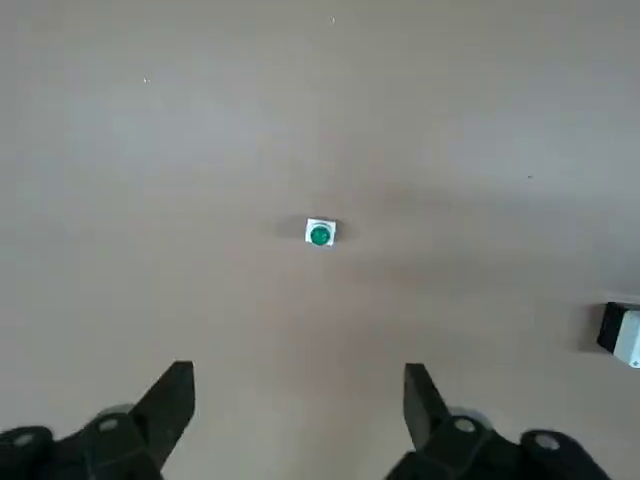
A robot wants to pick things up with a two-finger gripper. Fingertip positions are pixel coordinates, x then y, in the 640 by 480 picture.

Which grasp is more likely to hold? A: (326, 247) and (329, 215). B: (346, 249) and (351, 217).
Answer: A

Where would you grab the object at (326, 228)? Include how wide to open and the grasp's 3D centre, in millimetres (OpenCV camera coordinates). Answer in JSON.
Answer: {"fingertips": [[317, 247], [323, 212]], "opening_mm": 48, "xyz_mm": [-1, -20, 508]}

